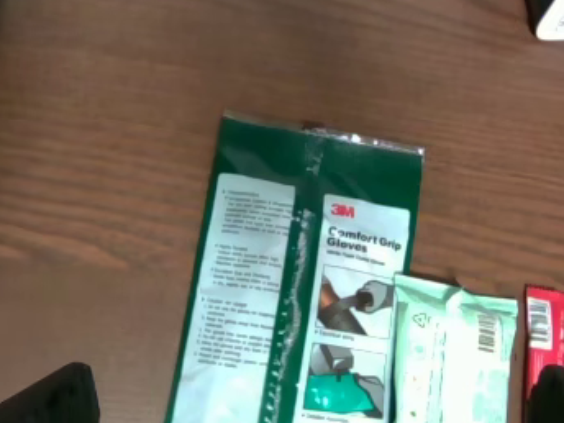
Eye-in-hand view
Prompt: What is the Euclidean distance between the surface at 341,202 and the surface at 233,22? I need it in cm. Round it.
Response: Roughly 15 centimeters.

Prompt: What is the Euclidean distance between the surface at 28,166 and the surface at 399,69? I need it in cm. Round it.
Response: Roughly 26 centimeters.

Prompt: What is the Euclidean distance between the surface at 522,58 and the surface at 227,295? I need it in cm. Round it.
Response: Roughly 28 centimeters.

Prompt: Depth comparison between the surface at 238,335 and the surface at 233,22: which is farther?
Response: The surface at 233,22.

